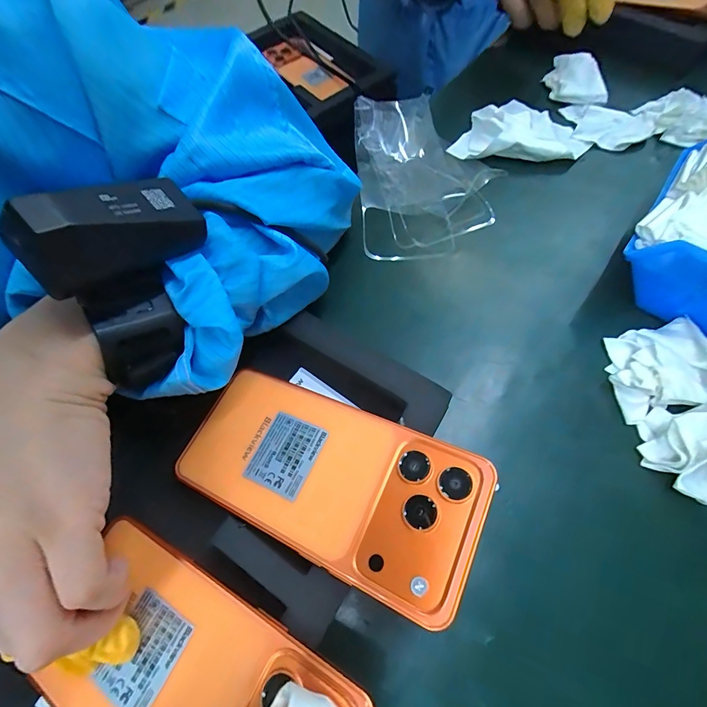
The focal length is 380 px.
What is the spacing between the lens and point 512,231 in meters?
0.315

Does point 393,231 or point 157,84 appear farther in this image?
point 393,231

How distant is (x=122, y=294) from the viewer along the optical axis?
17.3 centimetres

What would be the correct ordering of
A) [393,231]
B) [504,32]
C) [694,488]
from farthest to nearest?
[504,32] → [393,231] → [694,488]

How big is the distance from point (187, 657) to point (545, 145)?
0.421 m

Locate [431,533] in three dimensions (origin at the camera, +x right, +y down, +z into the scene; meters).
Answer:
(0.035, 0.081, 0.172)

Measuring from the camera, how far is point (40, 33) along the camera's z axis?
0.156m

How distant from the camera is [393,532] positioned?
176 millimetres

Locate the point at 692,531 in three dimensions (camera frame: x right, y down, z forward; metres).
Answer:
(0.184, 0.097, 0.207)

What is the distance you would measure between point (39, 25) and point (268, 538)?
0.245 metres

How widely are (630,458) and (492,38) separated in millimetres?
503

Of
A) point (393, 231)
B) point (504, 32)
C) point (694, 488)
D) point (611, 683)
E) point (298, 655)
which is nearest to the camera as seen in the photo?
point (298, 655)

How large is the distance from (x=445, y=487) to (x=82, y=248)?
0.600 ft

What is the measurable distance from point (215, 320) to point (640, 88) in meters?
0.441

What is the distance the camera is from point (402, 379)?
22.2 centimetres

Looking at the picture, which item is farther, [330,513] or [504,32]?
[504,32]

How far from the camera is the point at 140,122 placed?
0.189 meters

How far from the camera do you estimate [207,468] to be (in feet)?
0.706

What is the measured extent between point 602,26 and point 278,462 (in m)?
0.456

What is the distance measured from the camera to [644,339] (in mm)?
244

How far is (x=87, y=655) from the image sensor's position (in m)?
0.164

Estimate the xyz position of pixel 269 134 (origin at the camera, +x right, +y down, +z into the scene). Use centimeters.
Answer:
(-4.8, -12.6, 21.9)

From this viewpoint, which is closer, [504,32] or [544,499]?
[544,499]
